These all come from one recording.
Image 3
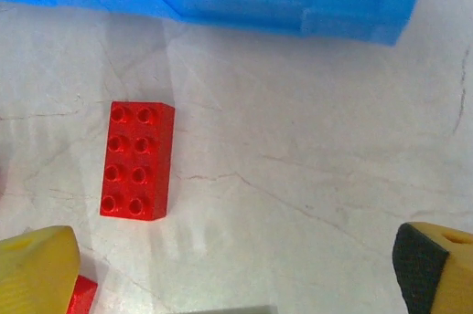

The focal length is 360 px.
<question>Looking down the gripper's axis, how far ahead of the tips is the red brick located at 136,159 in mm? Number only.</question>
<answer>94</answer>
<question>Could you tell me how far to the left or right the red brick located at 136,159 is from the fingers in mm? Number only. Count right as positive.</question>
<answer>-53</answer>
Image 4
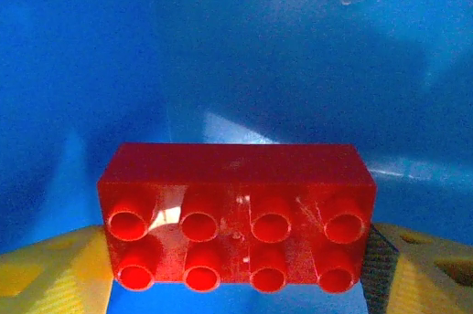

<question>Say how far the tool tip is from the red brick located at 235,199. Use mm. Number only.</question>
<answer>17</answer>
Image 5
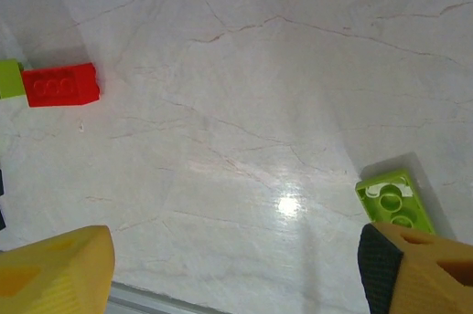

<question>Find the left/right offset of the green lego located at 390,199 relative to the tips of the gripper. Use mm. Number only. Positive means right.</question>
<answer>96</answer>
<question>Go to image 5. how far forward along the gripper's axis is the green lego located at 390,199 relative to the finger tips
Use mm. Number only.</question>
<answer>105</answer>
